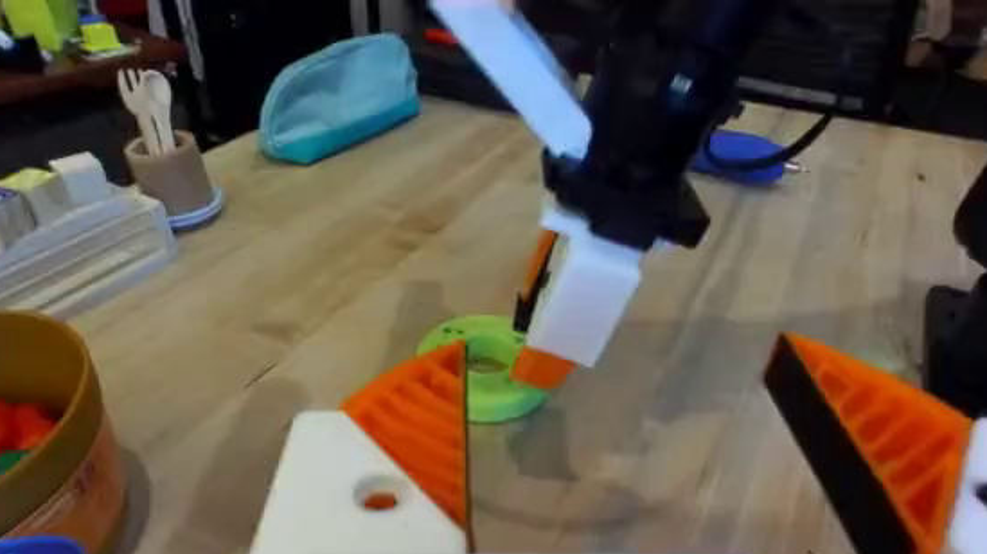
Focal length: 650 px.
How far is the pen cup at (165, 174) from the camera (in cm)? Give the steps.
Actual span: about 5.5 cm
Endpoints: (139, 184), (202, 162)
Span in pixels = sqrt((202 - 139)^2 + (184 - 162)^2) = 67 px
Depth = focal length * actual span / span in pixels = 650 * 5.5 / 67 = 53.4 cm
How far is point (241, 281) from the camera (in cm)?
52.0
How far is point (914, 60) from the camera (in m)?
1.564
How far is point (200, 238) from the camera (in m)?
0.574
